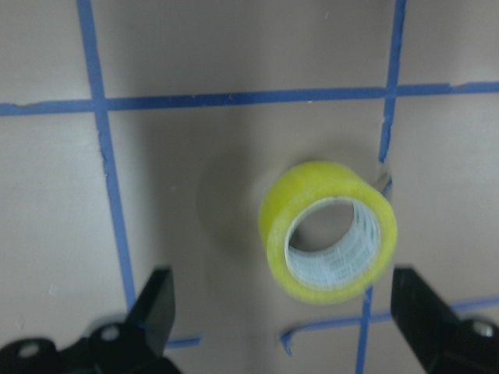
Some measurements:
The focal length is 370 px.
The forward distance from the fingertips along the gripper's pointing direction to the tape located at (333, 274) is 15.7 cm.
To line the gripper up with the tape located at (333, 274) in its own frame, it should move 5.4 cm right and 7.4 cm down.
